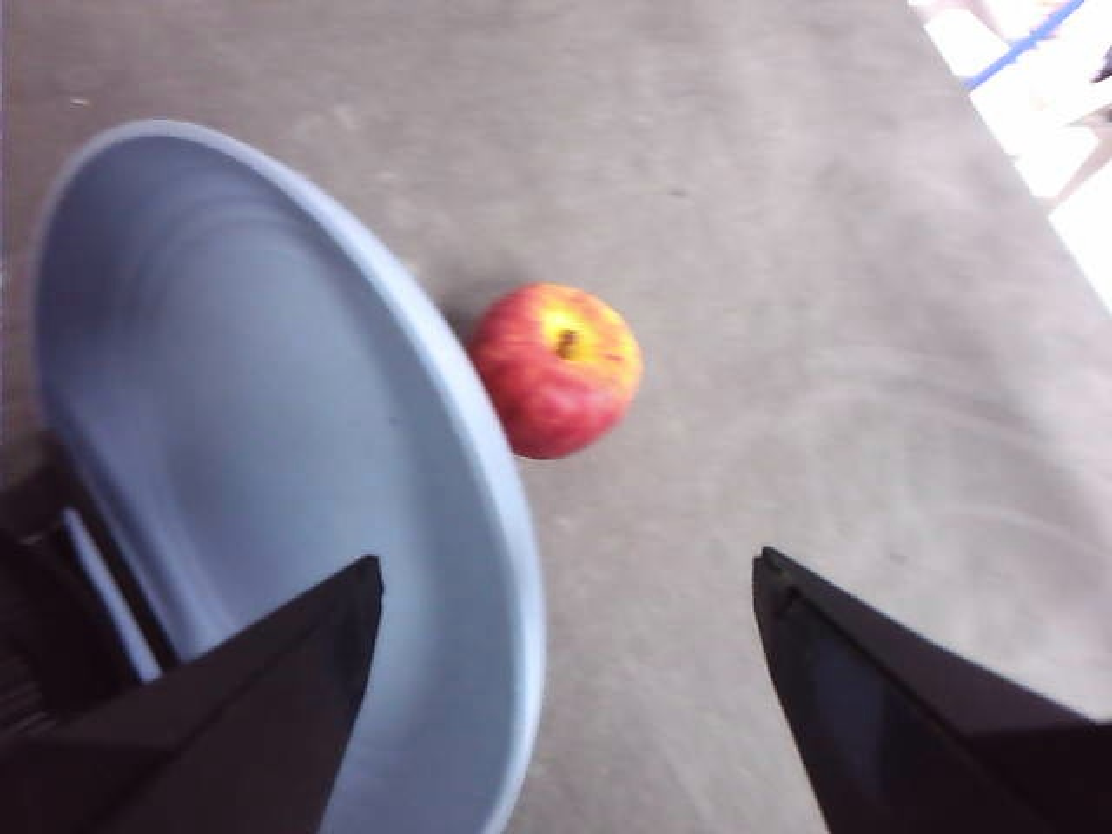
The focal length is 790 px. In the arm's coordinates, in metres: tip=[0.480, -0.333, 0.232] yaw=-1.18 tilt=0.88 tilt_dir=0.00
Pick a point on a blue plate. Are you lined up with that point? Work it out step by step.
Blue plate: pixel (263, 452)
Where the gripper would land if lowered straight down: (497, 616)
Gap right in the picture: about -0.047 m
Gap up in the picture: about 0.056 m
Picture right, in the arm's axes = (cos(yaw), sin(yaw)) = (cos(-1.18), sin(-1.18)) = (0.381, -0.925)
Picture up, in the arm's axes = (-sin(yaw), cos(yaw)) = (0.925, 0.381)
Move = gap right * picture right + gap up * picture up = -0.047 * (0.381, -0.925) + 0.056 * (0.925, 0.381) = (0.034, 0.065) m
Target = tip + move = (0.480, -0.333) + (0.034, 0.065) = (0.514, -0.268) m
Length of the move = sqrt(0.034^2 + 0.065^2) = 0.073 m
Lined up (within 0.02 m)? 0.073 >= 0.02, so no
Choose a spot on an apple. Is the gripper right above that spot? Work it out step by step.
Apple: pixel (556, 369)
Where the gripper would land if lowered straight down: (497, 616)
Gap right in the picture: about 0.061 m
Gap up in the picture: about 0.126 m
Picture right, in the arm's axes = (cos(yaw), sin(yaw)) = (cos(-1.18), sin(-1.18)) = (0.381, -0.925)
Picture up, in the arm's axes = (-sin(yaw), cos(yaw)) = (0.925, 0.381)
Move = gap right * picture right + gap up * picture up = 0.061 * (0.381, -0.925) + 0.126 * (0.925, 0.381) = (0.140, -0.008) m
Target = tip + move = (0.480, -0.333) + (0.140, -0.008) = (0.620, -0.341) m
Length of the move = sqrt(0.140^2 + (-0.008)^2) = 0.140 m
Lined up (within 0.02 m)? 0.140 >= 0.02, so no
